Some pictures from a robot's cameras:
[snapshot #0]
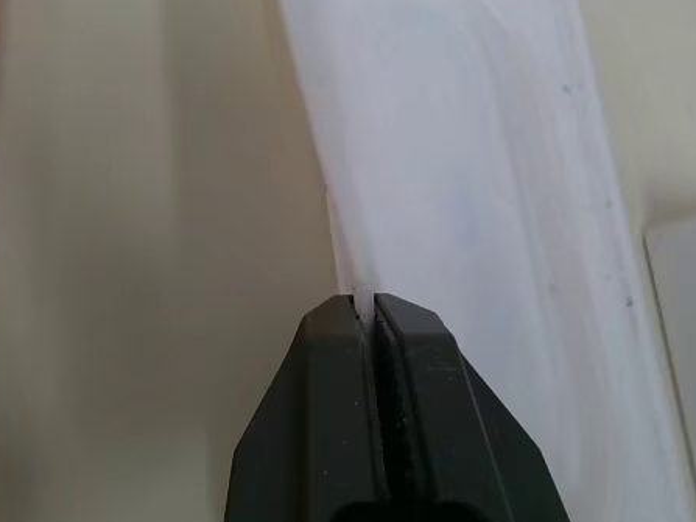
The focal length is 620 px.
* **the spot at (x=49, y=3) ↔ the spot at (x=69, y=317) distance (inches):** 2.2
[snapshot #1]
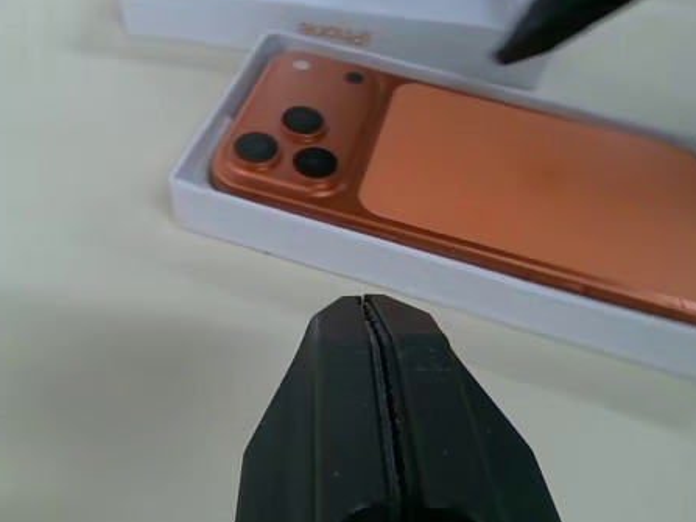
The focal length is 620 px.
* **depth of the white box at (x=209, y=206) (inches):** 7.2
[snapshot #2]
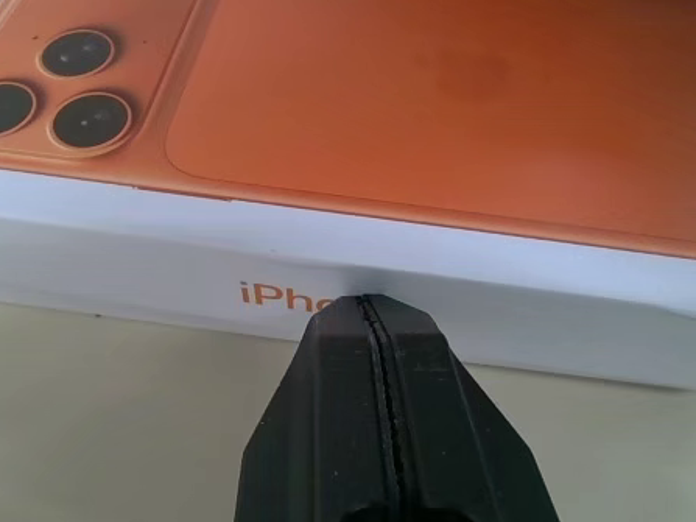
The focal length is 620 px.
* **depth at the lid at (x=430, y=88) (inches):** 4.4
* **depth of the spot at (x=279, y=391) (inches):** 2.8
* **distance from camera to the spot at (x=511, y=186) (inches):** 3.9
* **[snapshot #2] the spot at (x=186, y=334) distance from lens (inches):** 4.9
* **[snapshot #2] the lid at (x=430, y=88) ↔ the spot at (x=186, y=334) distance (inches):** 2.6
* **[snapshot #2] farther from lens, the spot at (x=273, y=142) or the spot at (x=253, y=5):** spot at (x=253, y=5)
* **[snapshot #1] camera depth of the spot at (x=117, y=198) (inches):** 7.8
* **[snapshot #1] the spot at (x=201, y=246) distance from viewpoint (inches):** 7.6
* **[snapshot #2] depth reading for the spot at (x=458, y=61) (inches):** 4.6
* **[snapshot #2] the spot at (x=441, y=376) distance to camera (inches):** 2.8
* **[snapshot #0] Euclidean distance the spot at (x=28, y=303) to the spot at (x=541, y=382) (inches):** 4.1
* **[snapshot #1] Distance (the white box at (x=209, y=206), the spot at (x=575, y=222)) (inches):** 4.3
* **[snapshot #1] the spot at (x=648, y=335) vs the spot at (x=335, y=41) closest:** spot at (x=648, y=335)
